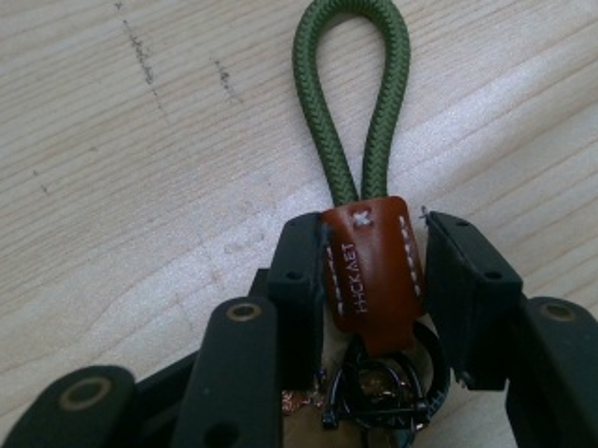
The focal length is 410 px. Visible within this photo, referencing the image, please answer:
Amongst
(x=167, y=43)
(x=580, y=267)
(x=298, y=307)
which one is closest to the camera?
(x=298, y=307)

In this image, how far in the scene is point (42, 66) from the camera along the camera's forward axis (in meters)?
0.129

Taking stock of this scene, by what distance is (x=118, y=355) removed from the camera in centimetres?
11.7

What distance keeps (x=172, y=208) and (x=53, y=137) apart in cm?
4.3

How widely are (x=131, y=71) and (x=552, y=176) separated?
0.127 metres

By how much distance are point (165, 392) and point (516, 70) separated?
12.1 centimetres

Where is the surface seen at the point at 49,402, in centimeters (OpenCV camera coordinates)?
(-3.4, 2.4, 5.8)

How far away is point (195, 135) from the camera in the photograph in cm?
12.2

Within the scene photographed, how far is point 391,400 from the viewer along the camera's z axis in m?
0.086

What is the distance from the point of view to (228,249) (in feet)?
0.384

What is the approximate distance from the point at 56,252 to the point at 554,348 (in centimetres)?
12.6

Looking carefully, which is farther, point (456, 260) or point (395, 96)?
point (395, 96)

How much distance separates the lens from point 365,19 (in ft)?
0.393

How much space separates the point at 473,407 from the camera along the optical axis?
9.8 centimetres

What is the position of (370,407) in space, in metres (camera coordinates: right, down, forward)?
(0.015, 0.039, 0.085)

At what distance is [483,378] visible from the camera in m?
0.074

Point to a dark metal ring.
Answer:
(385, 392)

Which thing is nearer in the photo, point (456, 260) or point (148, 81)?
point (456, 260)
